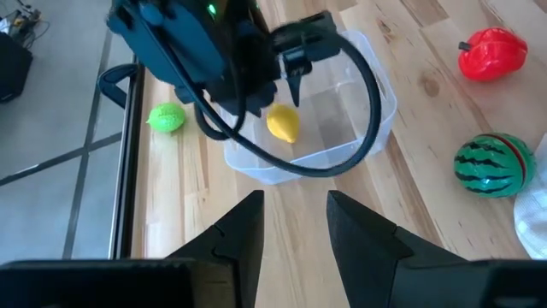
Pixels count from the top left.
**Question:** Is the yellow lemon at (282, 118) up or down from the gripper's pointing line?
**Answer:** For pointing at the yellow lemon at (282, 118), the required vertical shift in the gripper's frame is down.

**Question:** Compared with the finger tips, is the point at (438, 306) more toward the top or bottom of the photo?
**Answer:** The point at (438, 306) is closer to the bottom edge than the finger tips.

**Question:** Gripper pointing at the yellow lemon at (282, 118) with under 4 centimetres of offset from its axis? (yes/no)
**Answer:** yes

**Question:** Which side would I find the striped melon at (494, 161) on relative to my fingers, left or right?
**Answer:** That's right.

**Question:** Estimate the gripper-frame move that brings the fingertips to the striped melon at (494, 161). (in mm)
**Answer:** Move 187 millimetres right, 33 millimetres down and 136 millimetres forward.

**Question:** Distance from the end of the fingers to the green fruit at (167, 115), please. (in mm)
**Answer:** 398 millimetres.

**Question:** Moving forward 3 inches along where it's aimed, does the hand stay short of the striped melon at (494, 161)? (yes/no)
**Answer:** yes

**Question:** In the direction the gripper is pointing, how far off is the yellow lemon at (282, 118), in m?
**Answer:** Looks like 0.275 metres.

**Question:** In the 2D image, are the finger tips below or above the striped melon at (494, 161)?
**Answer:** The finger tips appear below the striped melon at (494, 161) in the 2D image.

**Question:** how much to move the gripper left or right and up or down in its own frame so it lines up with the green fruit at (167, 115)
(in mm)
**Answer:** The sideways and vertical offset from the gripper's axis to the green fruit at (167, 115) is 188 millimetres left and 36 millimetres down.

